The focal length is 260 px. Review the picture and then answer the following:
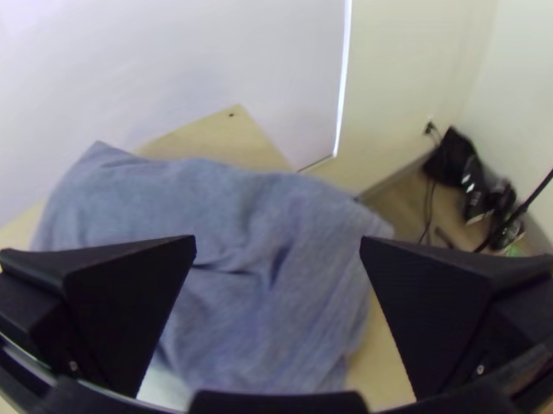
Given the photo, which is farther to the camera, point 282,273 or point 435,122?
point 435,122

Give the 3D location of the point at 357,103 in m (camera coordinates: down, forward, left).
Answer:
(-0.286, 0.675, -0.229)

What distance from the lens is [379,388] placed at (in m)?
0.159

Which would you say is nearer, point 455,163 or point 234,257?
point 234,257

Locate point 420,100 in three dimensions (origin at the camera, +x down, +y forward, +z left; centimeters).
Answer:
(-38.7, 82.2, -54.2)

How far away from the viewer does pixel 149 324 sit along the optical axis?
7.0 cm

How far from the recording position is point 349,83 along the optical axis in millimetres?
599

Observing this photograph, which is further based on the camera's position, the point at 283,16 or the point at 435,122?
the point at 435,122

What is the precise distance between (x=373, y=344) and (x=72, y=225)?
0.906 ft

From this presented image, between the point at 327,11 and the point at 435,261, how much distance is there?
0.535 meters

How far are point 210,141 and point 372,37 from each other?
490mm

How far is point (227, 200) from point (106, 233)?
0.108m

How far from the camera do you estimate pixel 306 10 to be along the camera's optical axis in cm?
39.0

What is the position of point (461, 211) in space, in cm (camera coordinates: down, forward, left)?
(5.6, 115.8, -97.9)

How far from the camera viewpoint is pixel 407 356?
2.75 inches

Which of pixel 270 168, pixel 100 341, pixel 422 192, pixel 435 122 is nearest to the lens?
pixel 100 341

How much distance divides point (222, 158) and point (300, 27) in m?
0.327

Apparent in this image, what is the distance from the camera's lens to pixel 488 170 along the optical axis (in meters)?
1.147

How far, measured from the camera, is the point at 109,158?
221 mm

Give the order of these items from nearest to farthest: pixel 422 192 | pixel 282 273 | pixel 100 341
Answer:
1. pixel 100 341
2. pixel 282 273
3. pixel 422 192

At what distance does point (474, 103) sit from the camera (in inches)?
40.78

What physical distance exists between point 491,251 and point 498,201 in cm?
26.7

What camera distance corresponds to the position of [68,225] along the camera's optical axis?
18.9 centimetres
